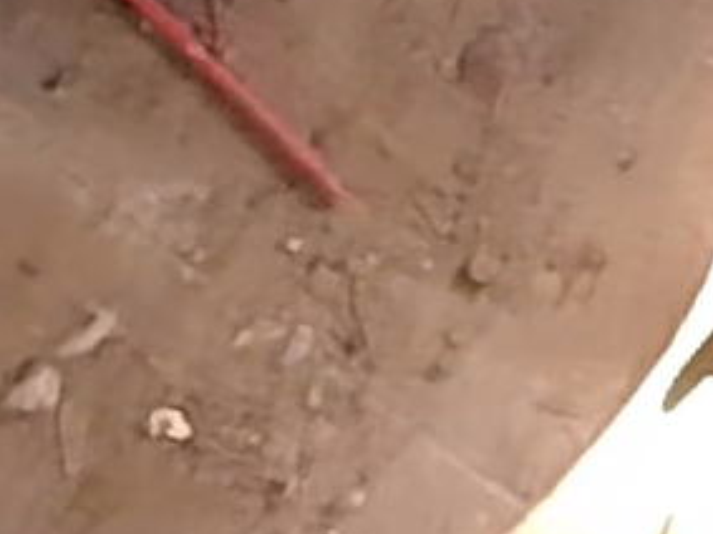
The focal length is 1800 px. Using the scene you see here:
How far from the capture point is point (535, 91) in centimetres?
50.2

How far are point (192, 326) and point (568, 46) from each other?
13.1 cm

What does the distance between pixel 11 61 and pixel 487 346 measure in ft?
0.507

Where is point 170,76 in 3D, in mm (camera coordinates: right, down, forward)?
(-52, -53, 501)

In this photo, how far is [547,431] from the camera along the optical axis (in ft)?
1.589

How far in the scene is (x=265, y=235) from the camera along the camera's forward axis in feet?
1.616

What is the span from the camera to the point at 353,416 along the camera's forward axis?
1.588ft

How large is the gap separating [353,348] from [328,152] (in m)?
0.055

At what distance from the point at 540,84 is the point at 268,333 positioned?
0.103 meters

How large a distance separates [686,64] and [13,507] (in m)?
0.221

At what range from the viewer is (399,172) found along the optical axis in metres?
0.496

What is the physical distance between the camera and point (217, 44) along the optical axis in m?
0.501

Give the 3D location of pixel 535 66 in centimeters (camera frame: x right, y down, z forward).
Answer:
(5.0, -5.6, 50.3)

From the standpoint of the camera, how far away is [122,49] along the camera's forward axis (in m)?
0.502

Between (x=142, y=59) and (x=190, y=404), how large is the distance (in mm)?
98

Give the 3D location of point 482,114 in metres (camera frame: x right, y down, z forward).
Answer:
(0.035, -0.042, 0.500)

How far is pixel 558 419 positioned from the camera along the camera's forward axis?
485 mm

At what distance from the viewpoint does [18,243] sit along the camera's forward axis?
49.2 centimetres
